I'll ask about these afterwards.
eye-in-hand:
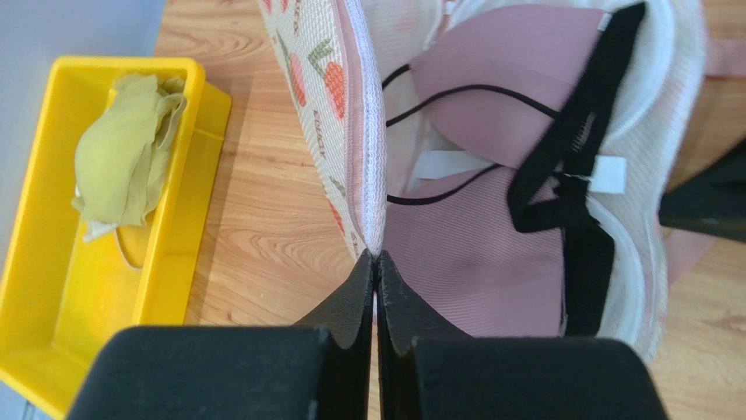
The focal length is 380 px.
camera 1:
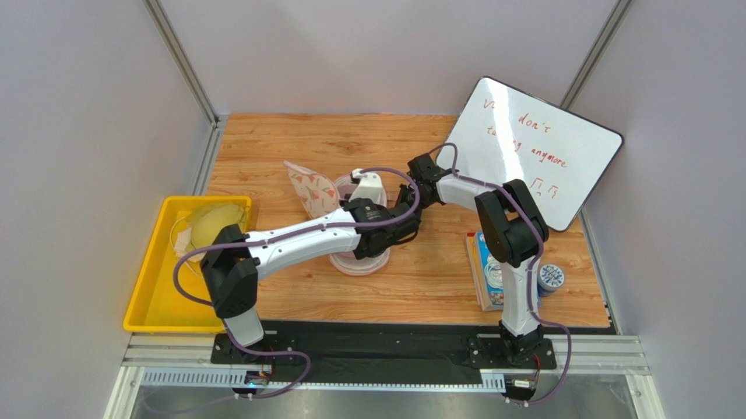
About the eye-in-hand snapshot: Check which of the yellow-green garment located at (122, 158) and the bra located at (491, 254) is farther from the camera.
the yellow-green garment
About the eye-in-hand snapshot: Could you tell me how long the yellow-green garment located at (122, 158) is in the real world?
168 millimeters
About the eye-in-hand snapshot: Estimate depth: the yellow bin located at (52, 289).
473 millimeters
